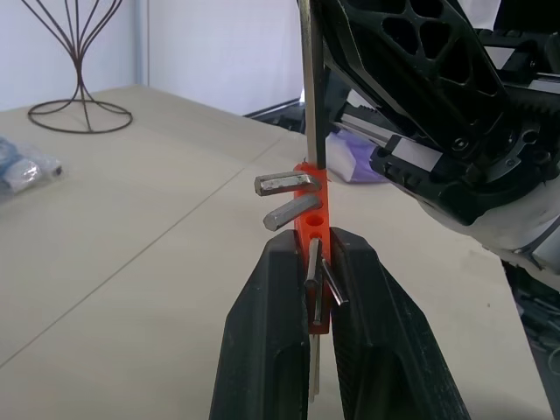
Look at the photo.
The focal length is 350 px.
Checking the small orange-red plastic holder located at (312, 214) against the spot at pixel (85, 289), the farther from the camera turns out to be the spot at pixel (85, 289).
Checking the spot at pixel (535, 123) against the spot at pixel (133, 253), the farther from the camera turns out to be the spot at pixel (133, 253).
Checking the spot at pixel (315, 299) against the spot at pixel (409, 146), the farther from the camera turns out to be the spot at pixel (409, 146).
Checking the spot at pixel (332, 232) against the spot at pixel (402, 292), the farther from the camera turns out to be the spot at pixel (332, 232).
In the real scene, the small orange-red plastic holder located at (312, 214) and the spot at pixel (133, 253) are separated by 30.5 centimetres, point to point.
